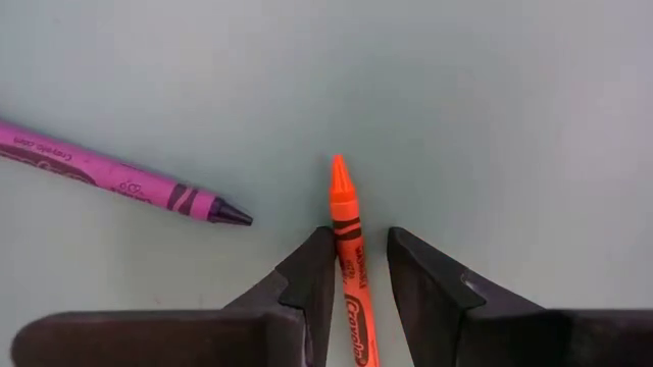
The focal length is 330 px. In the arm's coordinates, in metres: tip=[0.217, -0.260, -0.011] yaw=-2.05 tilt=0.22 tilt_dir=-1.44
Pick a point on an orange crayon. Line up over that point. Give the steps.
Orange crayon: at (347, 240)
Spot straight below the gripper: (360, 244)
Gap right in the picture ≈ -0.006 m
Gap up in the picture ≈ 0.005 m
Picture right, in the arm's axes = (cos(yaw), sin(yaw)) = (cos(-2.05), sin(-2.05)) = (-0.461, -0.887)
Picture up, in the arm's axes = (-sin(yaw), cos(yaw)) = (0.887, -0.461)
Move = gap right * picture right + gap up * picture up = -0.006 * (-0.461, -0.887) + 0.005 * (0.887, -0.461) = (0.007, 0.003) m
New position = tip + move = (0.217, -0.260) + (0.007, 0.003) = (0.224, -0.257) m
Length of the move = sqrt(0.007^2 + 0.003^2) = 0.008 m
Lined up to begin with (within 0.02 m)? 0.008 < 0.02, so yes
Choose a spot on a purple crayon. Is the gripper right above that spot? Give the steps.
Purple crayon: at (113, 176)
Spot straight below the gripper: (360, 244)
Gap right in the picture ≈ -0.073 m
Gap up in the picture ≈ 0.025 m
Picture right, in the arm's axes = (cos(yaw), sin(yaw)) = (cos(-2.05), sin(-2.05)) = (-0.461, -0.887)
Picture up, in the arm's axes = (-sin(yaw), cos(yaw)) = (0.887, -0.461)
Move = gap right * picture right + gap up * picture up = -0.073 * (-0.461, -0.887) + 0.025 * (0.887, -0.461) = (0.056, 0.053) m
New position = tip + move = (0.217, -0.260) + (0.056, 0.053) = (0.273, -0.207) m
Length of the move = sqrt(0.056^2 + 0.053^2) = 0.077 m
Lined up (within 0.02 m)? 0.077 >= 0.02, so no
